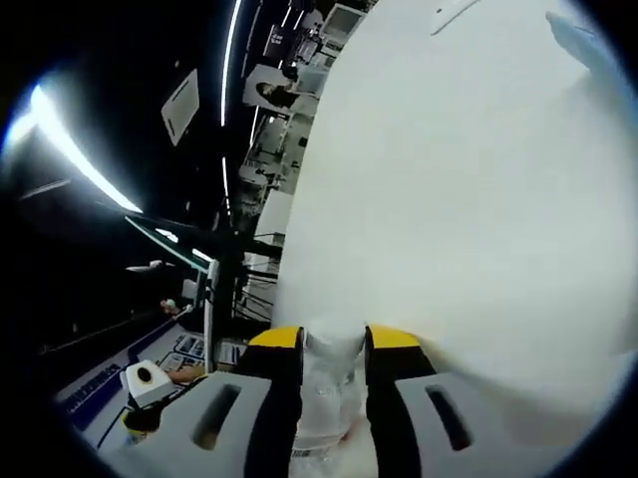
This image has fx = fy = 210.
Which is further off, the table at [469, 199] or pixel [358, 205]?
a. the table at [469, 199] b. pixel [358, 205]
b
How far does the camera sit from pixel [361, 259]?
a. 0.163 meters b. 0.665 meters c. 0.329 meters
a
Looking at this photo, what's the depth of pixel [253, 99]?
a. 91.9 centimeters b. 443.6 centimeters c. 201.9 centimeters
b
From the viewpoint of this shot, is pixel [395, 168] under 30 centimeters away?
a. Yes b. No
a
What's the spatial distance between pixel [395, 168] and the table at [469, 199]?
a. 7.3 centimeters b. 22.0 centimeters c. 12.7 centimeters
a
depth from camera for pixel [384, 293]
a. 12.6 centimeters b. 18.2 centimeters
a
